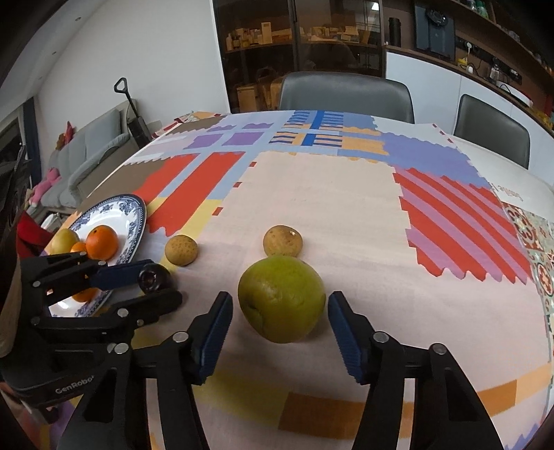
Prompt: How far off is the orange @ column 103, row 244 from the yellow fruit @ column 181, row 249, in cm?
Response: 10.3 cm

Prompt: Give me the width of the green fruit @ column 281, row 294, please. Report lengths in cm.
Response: 4.6 cm wide.

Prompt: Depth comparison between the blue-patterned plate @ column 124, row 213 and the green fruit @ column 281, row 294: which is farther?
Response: It's the blue-patterned plate.

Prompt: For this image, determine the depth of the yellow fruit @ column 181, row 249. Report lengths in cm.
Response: Close to 15.5 cm.

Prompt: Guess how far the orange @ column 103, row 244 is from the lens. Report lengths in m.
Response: 0.161 m from the camera.

